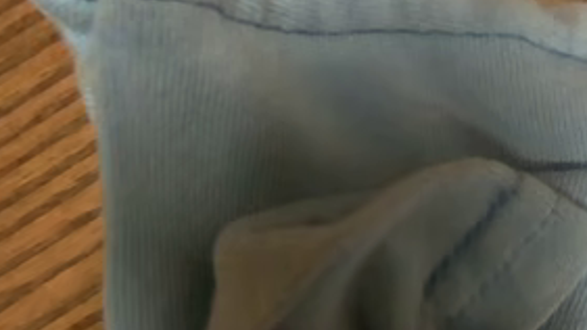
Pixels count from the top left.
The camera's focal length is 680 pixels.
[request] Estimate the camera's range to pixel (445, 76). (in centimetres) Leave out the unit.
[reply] 9.7
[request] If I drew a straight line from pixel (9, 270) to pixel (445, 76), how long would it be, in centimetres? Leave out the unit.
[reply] 7.5
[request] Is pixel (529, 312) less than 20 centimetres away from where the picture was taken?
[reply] Yes
